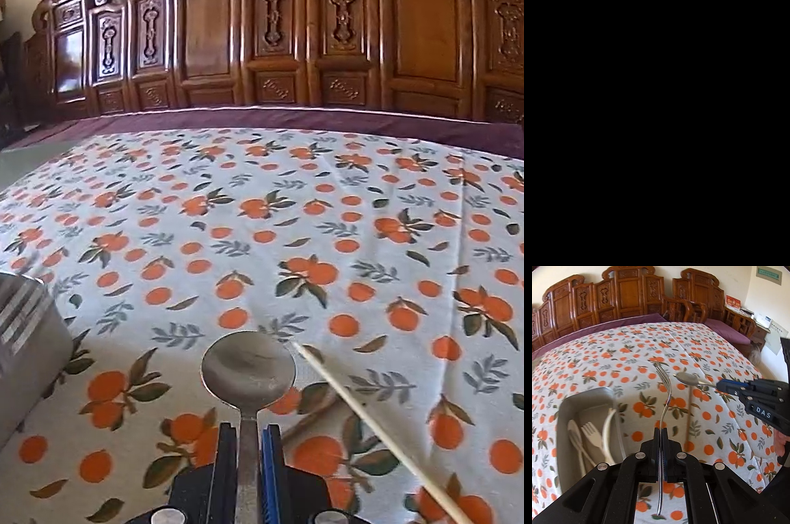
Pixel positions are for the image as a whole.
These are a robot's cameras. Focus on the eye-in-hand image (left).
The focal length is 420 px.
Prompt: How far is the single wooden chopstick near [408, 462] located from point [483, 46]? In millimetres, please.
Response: About 1181 millimetres.

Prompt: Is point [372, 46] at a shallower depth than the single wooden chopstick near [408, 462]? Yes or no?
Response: No.

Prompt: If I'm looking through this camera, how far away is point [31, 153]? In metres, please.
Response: Somewhere near 0.824 metres.

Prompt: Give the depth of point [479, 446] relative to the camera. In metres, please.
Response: Estimated at 0.187 metres.

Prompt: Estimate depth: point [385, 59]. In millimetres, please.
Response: The camera is 1091 millimetres from point [385, 59].

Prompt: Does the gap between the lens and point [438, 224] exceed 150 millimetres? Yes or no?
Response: Yes.

